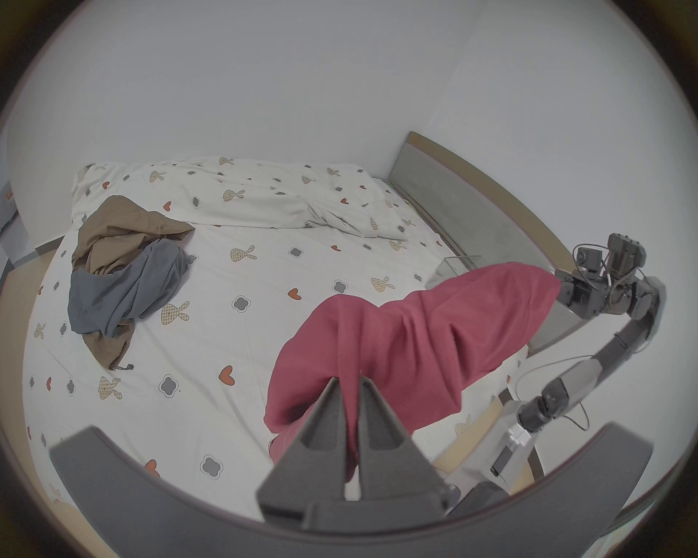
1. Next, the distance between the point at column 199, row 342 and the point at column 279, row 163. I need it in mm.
Around 947 mm.
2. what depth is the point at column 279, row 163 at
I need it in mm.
Around 890 mm.
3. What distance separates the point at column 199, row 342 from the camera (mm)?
Around 349 mm.
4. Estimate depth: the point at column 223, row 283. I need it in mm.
Around 461 mm.
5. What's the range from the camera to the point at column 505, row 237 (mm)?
Around 719 mm.
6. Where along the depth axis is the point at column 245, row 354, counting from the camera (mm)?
Around 374 mm.
